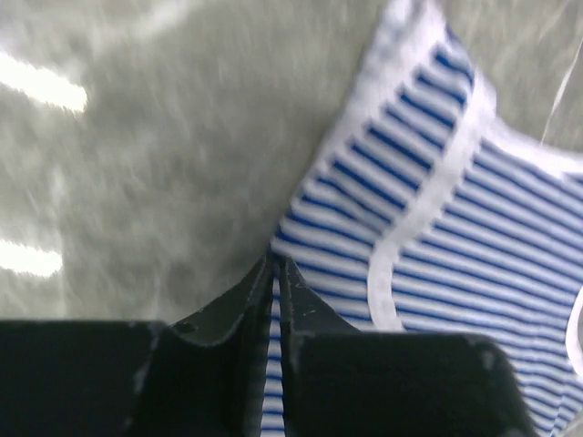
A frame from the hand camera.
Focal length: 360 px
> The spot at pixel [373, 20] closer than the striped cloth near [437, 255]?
yep
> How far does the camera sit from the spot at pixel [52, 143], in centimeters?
11.5 centimeters
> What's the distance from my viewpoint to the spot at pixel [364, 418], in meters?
0.029 meters
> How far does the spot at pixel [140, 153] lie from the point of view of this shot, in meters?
0.126 meters
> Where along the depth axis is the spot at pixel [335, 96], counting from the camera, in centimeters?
14.8 centimeters
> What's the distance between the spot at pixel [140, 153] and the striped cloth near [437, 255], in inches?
6.1 inches
